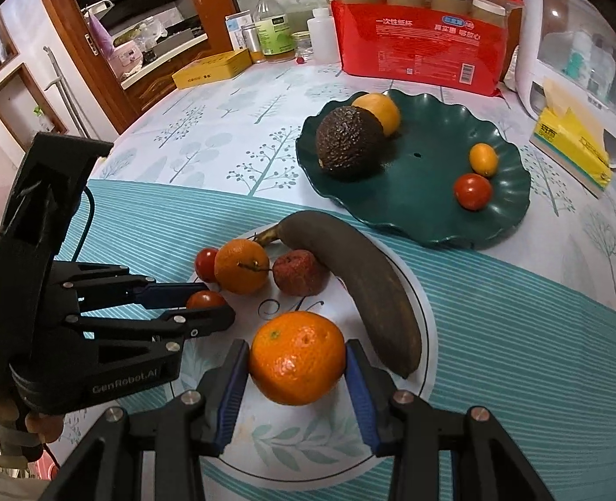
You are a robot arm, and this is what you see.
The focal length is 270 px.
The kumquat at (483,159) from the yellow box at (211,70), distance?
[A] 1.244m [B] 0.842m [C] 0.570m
C
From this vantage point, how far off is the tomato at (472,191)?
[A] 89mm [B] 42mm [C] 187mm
C
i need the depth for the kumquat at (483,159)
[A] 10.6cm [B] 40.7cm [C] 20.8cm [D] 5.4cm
C
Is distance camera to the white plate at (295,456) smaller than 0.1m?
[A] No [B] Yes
A
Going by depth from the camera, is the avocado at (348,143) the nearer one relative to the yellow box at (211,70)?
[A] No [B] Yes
B
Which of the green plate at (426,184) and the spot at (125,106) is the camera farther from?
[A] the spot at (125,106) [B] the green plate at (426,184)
A
